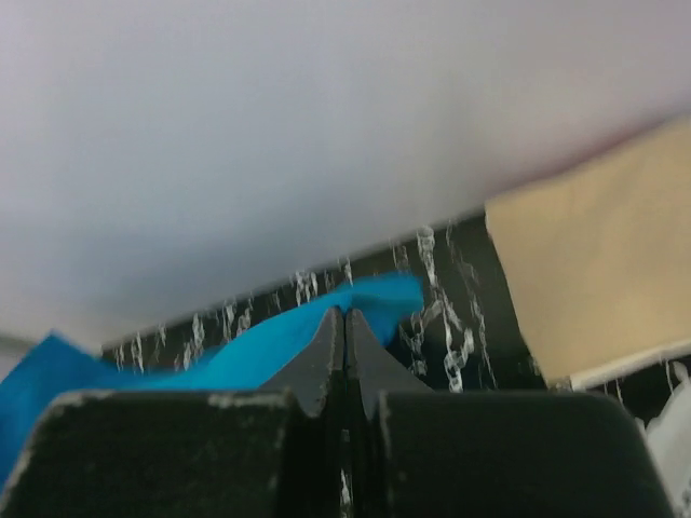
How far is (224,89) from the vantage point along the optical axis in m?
0.39

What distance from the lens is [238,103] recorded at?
40.4 centimetres

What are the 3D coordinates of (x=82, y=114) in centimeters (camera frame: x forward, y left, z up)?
(39.0, 24.9, 13.9)

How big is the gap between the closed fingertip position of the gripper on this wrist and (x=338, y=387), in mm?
66

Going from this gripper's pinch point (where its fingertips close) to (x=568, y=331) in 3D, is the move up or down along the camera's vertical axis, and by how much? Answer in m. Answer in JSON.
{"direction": "down", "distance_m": 0.047}

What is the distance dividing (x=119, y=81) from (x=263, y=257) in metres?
0.34

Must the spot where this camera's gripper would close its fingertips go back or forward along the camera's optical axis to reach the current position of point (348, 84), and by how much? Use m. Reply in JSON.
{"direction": "forward", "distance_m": 0.253}

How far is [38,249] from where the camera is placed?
0.56 meters

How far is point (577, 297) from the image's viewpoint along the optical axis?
41.6 cm

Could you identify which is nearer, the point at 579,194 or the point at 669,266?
the point at 669,266

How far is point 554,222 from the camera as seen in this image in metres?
0.47

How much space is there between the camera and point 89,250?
22.92 inches

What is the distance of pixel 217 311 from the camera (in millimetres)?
779

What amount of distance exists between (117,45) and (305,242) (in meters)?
0.36

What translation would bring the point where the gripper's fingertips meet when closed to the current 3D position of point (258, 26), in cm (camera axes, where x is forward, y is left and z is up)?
(19.2, 7.3, 21.3)

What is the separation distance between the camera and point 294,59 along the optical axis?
37.2 centimetres

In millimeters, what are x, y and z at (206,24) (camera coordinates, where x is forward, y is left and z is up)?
(334, 114, 191)

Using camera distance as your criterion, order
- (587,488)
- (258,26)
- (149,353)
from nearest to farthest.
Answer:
(587,488) → (258,26) → (149,353)

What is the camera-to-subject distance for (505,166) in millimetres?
542

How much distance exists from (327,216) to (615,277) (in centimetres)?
35.1

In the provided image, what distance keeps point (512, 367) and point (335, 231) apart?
0.30 metres

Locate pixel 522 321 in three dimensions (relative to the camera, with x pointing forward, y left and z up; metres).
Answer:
(0.435, -0.178, -0.059)

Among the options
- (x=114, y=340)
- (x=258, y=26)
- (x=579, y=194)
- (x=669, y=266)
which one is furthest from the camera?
(x=114, y=340)

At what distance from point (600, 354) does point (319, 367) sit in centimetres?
39.4

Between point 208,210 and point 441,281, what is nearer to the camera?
point 208,210

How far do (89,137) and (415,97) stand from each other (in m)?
0.33

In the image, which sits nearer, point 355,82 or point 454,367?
point 355,82
